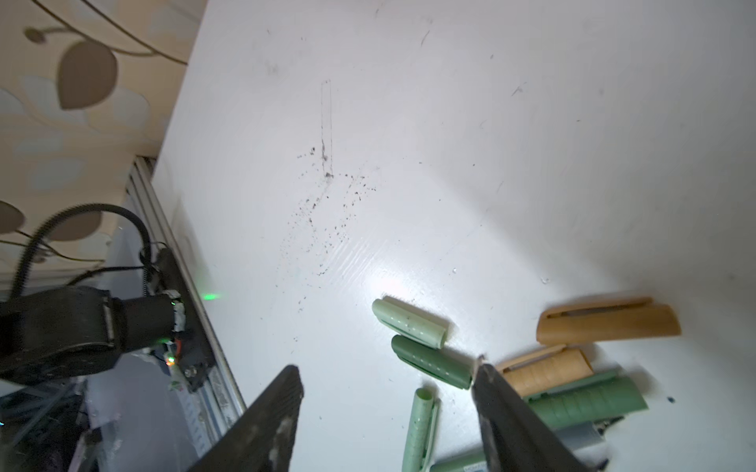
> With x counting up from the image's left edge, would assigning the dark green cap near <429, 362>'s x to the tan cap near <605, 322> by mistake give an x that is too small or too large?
too small
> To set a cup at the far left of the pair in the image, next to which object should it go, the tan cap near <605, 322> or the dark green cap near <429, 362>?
the dark green cap
